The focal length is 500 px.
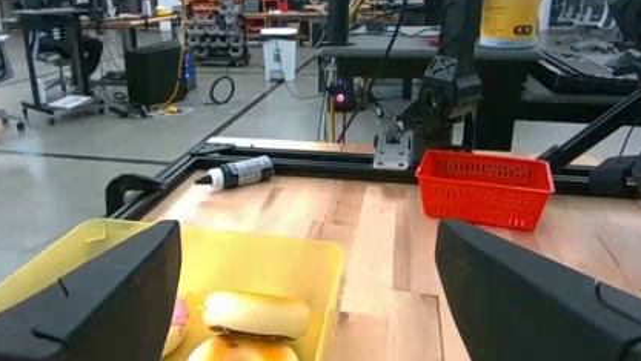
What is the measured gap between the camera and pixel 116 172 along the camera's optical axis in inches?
121.60

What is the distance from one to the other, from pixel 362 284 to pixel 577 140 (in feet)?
1.318

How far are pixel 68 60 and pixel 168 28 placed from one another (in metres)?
1.179

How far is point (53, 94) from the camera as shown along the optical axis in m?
4.690

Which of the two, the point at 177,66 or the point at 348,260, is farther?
the point at 177,66

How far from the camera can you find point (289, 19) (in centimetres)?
514.9

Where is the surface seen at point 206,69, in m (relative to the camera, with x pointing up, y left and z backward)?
(1.335, 1.379, -5.839)

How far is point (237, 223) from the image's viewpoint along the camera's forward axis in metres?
0.615

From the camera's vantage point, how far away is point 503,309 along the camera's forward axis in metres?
0.087

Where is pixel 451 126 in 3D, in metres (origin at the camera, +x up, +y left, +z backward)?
(0.078, -0.184, -0.729)

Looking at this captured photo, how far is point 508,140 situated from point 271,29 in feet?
14.544

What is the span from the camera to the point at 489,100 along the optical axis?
3.427 feet

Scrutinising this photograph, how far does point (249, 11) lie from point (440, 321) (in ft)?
17.056

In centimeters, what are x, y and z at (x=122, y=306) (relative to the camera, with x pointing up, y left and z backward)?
(-1.9, 2.9, -7.2)

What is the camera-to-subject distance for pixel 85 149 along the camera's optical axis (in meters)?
3.508

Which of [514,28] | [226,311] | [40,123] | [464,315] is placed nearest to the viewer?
[464,315]

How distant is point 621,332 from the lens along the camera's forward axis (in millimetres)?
66

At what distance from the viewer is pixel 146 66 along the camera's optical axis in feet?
14.563

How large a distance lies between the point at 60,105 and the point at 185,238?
14.700 feet

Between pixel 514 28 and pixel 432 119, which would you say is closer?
pixel 432 119

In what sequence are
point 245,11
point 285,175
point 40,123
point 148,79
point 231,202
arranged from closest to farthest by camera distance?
point 231,202, point 285,175, point 40,123, point 148,79, point 245,11

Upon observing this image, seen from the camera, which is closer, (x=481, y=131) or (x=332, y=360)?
(x=332, y=360)

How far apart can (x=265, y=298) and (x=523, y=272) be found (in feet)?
0.997
